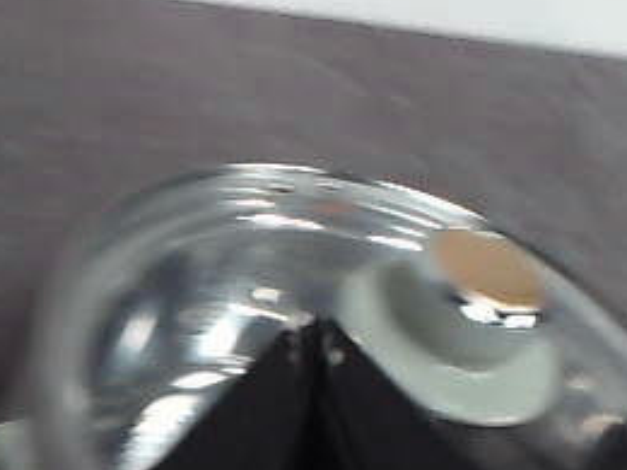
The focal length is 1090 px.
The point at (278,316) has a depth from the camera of 16.7 inches.
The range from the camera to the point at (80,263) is 13.7 inches.
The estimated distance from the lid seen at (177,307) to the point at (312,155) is 13.2 inches.
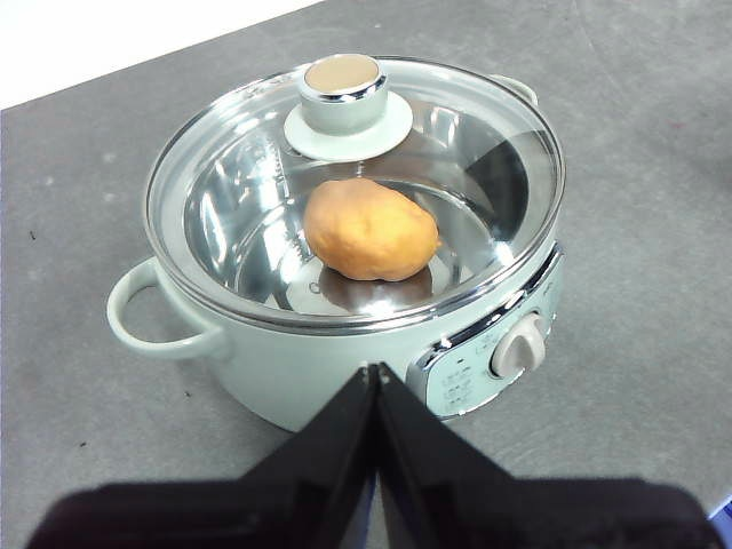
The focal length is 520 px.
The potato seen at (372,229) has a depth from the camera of 12.5 inches.
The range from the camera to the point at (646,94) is 22.2 inches.
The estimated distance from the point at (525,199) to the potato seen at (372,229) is 3.6 inches.
